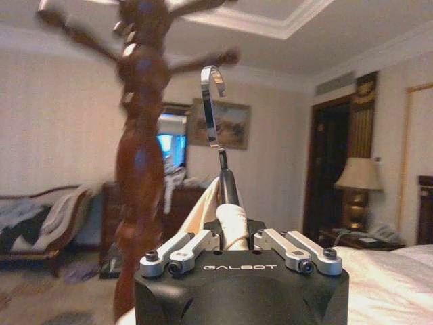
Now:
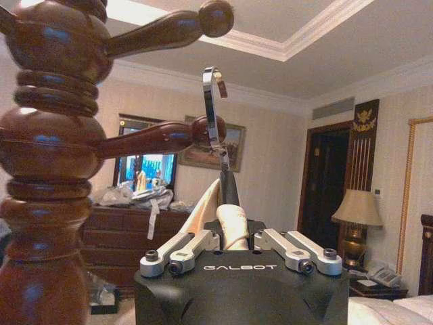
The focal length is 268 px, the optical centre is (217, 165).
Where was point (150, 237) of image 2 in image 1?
[167, 211]
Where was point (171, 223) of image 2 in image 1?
[186, 197]
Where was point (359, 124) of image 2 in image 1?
[360, 97]
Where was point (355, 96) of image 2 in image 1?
[356, 69]
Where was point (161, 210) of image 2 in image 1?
[175, 186]
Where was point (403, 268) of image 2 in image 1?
[401, 225]
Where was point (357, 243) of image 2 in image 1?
[359, 207]
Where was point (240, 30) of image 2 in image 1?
[242, 10]
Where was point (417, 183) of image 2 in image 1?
[414, 148]
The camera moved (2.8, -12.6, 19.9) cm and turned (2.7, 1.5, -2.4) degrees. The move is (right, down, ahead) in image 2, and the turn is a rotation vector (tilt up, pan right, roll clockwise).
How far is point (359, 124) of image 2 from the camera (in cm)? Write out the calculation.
Match in image 1: (360, 97)
Lens distortion: small
With the camera's turn undone = (360, 97) rotated by (-2.7, -1.5, 2.4) degrees = (352, 117)
Parallax in x = 352 - 359 = -7 px, too small to triangulate
Depth by eye ≈ 291.5 cm
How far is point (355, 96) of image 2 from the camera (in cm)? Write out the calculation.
Match in image 1: (356, 69)
Lens distortion: small
With the camera's turn undone = (356, 69) rotated by (-2.7, -1.5, 2.4) degrees = (349, 90)
Parallax in x = 349 - 355 = -6 px, too small to triangulate
Depth by eye ≈ 305.0 cm
